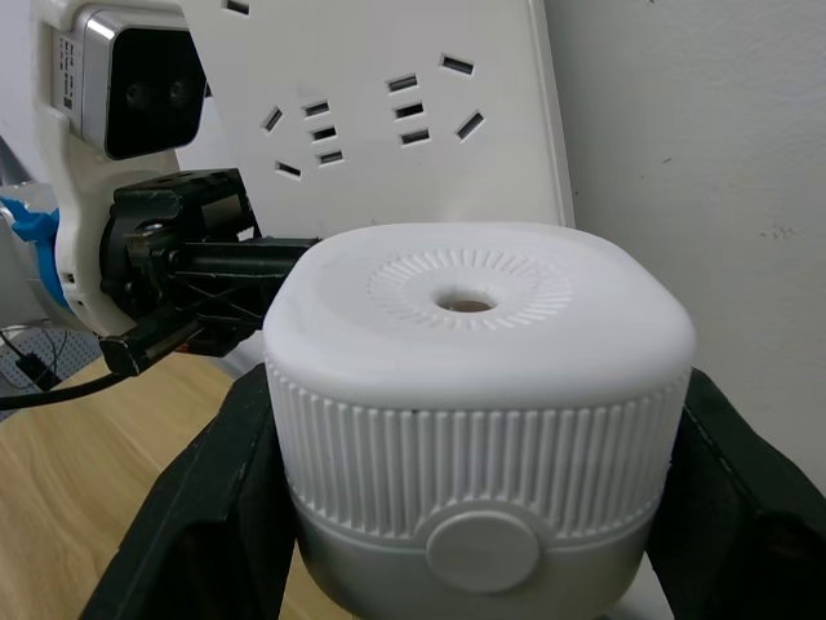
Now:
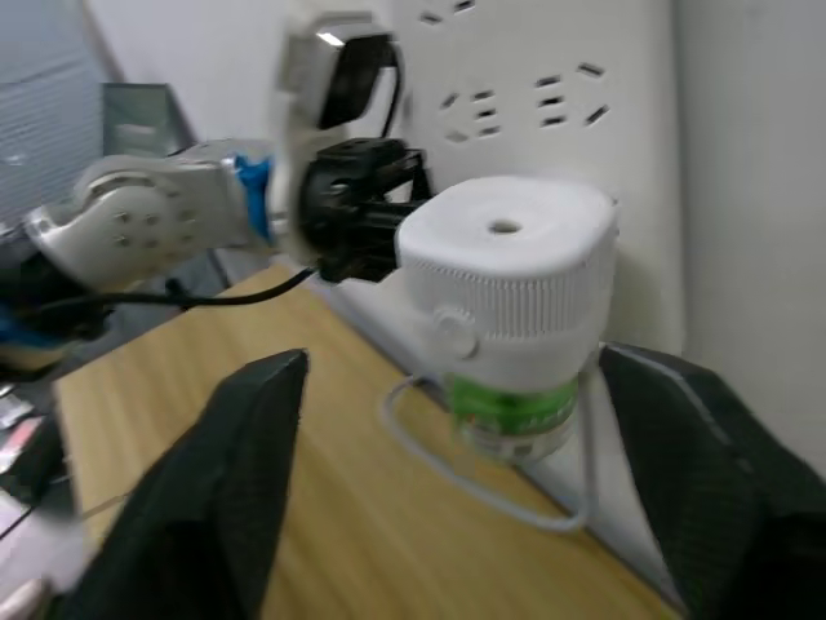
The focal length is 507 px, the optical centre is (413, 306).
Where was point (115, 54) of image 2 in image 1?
out of view
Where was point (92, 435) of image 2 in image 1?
out of view
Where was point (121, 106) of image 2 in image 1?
out of view
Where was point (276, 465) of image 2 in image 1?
on the gripper
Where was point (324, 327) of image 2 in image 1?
[215, 390]
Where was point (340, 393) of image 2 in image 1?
hidden
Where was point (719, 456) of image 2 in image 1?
on the gripper
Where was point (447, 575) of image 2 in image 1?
out of view
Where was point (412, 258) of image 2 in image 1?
moved
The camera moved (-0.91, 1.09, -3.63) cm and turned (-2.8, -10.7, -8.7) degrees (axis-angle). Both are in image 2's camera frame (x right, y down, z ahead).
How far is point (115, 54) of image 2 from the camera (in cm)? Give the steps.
In image 1: out of view, so can't triangulate
Estimated depth: about 95.8 cm
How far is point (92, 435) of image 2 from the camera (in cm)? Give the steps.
In image 1: out of view, so can't triangulate
Estimated depth: about 51.7 cm
